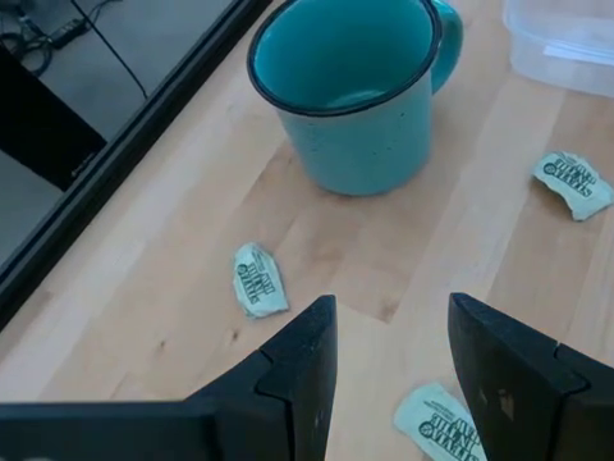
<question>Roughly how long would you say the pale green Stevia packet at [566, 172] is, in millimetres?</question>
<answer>48 mm</answer>
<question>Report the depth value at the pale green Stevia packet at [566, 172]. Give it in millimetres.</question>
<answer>268 mm</answer>
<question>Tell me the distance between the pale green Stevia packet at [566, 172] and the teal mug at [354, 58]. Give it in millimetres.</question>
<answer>165 mm</answer>
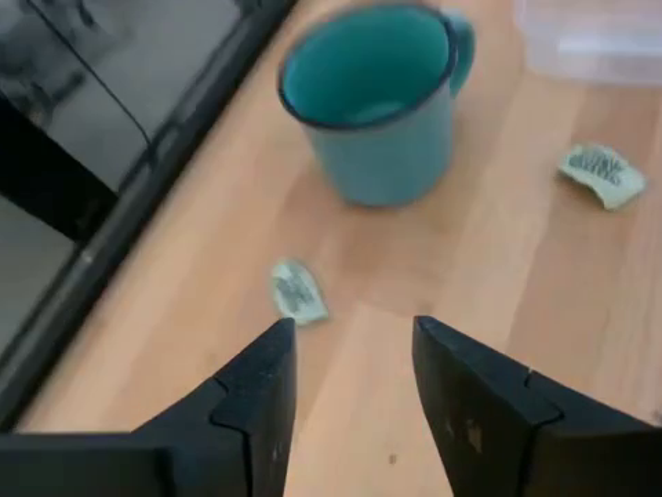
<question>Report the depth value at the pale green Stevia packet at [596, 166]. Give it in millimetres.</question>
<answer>288 mm</answer>
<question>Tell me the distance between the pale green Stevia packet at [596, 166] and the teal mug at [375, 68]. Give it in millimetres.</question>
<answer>165 mm</answer>
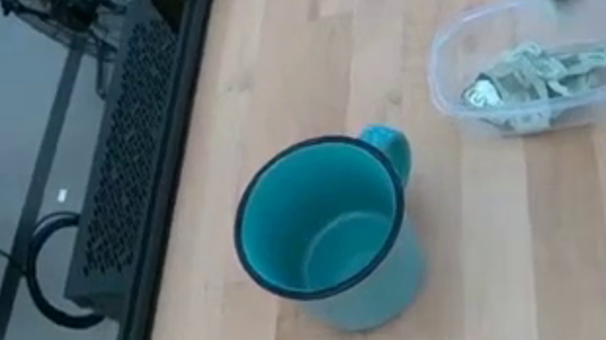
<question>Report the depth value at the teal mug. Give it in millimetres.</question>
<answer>481 mm</answer>
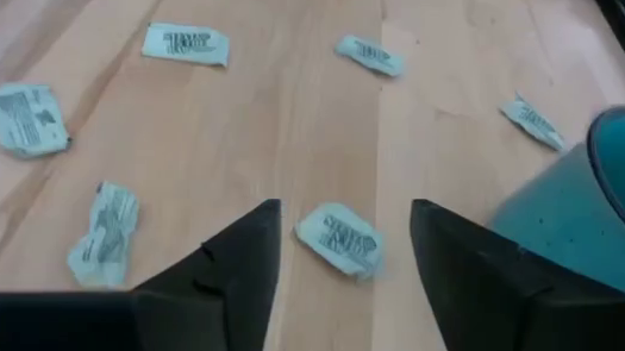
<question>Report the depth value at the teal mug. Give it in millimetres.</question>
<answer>170 mm</answer>
